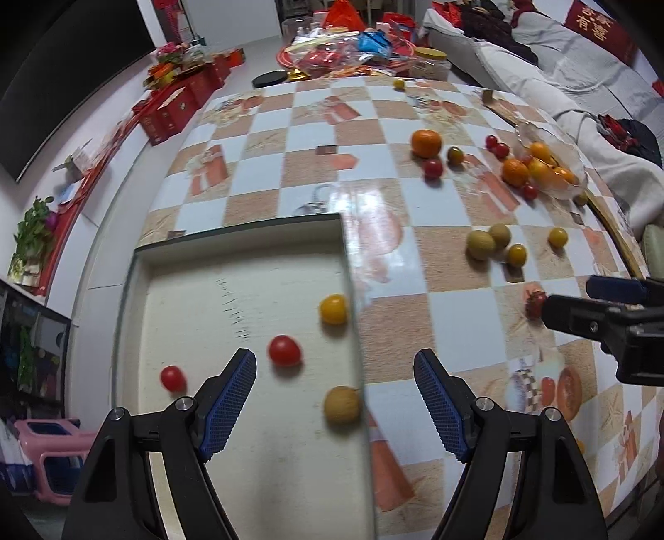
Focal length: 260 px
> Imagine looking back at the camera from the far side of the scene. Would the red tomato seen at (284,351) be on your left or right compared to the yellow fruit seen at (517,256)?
Right
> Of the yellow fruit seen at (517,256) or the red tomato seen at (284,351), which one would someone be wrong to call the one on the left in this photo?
The yellow fruit
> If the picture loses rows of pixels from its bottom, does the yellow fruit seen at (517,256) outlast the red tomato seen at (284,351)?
Yes
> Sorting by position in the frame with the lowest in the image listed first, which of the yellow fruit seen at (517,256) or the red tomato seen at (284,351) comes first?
The red tomato
